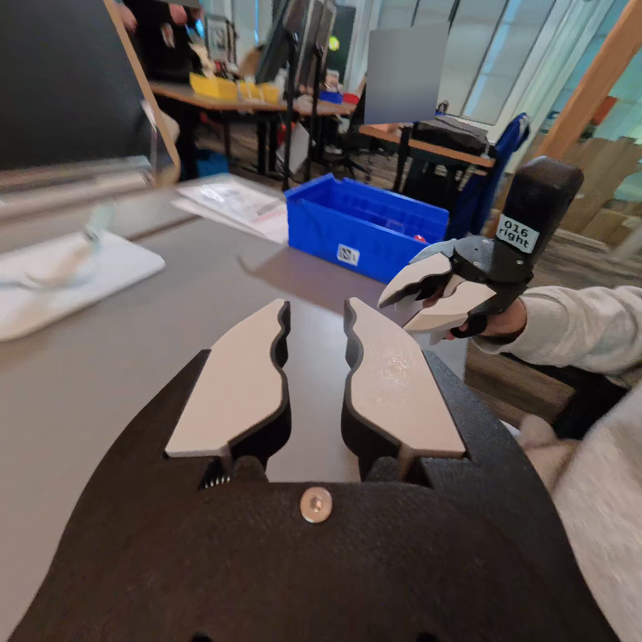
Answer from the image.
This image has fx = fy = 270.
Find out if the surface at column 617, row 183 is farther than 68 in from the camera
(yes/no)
Yes.
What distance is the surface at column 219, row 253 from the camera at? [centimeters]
49.6 cm.
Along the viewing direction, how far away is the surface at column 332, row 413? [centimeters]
29.6 cm.
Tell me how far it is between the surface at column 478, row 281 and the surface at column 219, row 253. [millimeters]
421 mm.
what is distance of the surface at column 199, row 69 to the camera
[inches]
94.3 in.
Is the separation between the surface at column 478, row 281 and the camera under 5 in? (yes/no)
No.
